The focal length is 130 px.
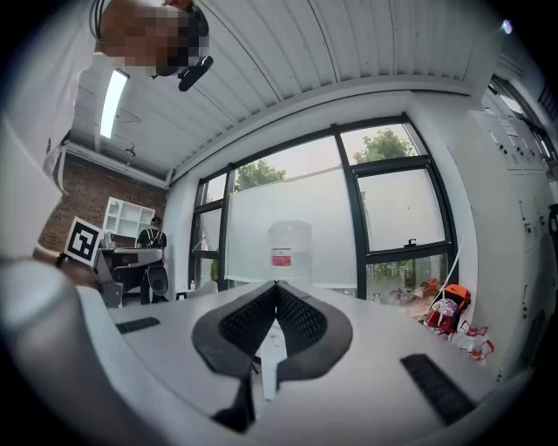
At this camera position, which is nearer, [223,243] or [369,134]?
[369,134]

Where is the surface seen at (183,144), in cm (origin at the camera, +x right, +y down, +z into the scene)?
(-164.4, -129.0, 179.9)

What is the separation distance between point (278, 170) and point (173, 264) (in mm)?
2337

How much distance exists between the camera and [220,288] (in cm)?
162.1

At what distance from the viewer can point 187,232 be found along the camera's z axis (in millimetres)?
2111

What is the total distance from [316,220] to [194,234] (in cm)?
216.1

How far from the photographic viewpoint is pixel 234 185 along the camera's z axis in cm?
201.3

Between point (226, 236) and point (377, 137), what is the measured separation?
2.32 m

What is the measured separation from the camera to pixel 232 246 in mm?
1769

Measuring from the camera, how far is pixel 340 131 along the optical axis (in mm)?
1288

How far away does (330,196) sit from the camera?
1283 millimetres

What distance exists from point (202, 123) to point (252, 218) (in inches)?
61.88

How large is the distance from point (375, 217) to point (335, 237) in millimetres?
409

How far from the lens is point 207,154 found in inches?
75.12

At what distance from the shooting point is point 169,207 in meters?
2.42

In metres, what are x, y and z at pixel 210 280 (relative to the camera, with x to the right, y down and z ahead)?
(-1.172, 1.057, 1.995)

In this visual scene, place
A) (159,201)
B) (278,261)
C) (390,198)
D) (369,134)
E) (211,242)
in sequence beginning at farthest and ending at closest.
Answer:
(159,201) > (211,242) > (369,134) > (390,198) > (278,261)

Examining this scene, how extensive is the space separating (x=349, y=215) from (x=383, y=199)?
13.93 inches

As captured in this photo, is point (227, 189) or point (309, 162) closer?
point (309, 162)

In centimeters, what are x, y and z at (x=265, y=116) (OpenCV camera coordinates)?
(-16.2, -124.8, 136.0)

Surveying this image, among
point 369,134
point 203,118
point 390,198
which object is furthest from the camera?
point 203,118

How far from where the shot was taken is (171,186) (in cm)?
266.7

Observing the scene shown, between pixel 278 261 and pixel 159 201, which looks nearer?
pixel 278 261
